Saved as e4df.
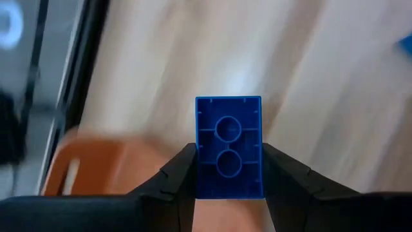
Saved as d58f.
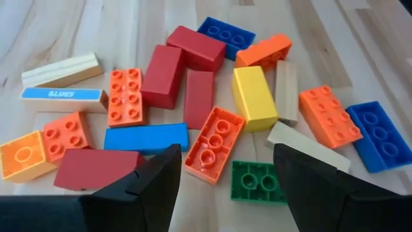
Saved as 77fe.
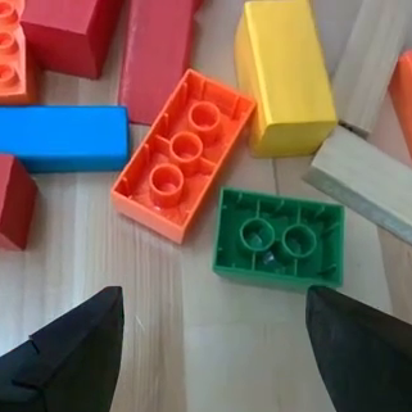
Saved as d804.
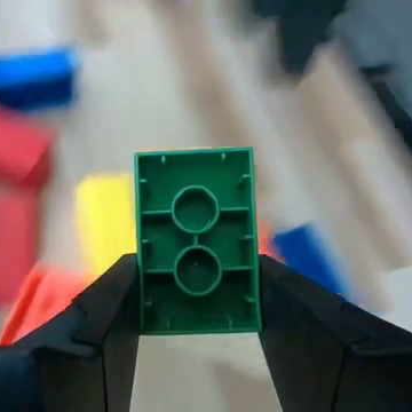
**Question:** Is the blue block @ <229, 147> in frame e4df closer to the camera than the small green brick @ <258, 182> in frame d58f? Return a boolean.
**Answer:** True

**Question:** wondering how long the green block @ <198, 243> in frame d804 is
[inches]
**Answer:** 1.8 inches.

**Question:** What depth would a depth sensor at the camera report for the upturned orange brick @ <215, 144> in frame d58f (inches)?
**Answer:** 7.5 inches.

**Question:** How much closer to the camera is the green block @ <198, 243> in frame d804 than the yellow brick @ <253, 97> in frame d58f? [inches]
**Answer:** 4.0 inches.

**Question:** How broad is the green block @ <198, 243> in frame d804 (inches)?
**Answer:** 1.2 inches.

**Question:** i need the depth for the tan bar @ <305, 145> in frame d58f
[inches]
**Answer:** 7.6 inches.

